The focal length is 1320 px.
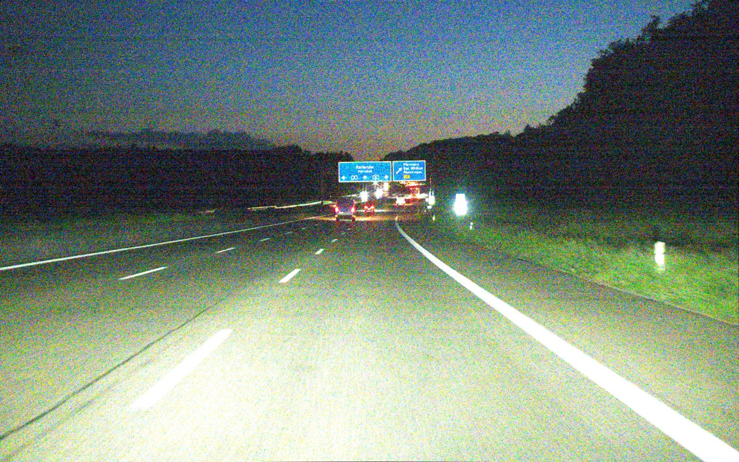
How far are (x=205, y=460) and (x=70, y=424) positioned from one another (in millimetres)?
1690

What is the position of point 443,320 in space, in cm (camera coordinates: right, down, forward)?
(111, 136, 1915)

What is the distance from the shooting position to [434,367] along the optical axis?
1341 centimetres

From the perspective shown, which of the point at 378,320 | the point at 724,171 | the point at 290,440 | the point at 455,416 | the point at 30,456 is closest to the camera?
the point at 30,456

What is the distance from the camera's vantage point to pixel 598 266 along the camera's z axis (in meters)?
35.2

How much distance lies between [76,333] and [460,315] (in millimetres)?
6175

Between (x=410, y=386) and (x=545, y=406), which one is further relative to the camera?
(x=410, y=386)

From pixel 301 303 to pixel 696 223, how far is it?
20077mm

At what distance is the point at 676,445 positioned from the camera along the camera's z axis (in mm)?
8967

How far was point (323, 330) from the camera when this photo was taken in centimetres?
1727

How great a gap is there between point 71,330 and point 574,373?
276 inches

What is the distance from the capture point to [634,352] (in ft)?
49.6

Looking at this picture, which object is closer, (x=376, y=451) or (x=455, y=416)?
(x=376, y=451)

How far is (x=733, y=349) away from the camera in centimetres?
1558

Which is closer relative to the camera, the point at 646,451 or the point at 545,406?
the point at 646,451

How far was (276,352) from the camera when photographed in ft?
47.8

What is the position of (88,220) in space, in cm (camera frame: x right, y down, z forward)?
(-1014, -23, 4797)

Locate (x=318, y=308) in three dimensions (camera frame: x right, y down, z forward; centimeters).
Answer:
(-79, 132, 2138)

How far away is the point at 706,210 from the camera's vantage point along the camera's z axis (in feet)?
127

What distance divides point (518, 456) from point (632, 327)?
10451 millimetres

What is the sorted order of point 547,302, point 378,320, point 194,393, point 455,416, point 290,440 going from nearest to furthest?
point 290,440, point 455,416, point 194,393, point 378,320, point 547,302

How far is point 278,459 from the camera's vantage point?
27.3 ft

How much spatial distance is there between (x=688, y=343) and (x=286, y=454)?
357 inches
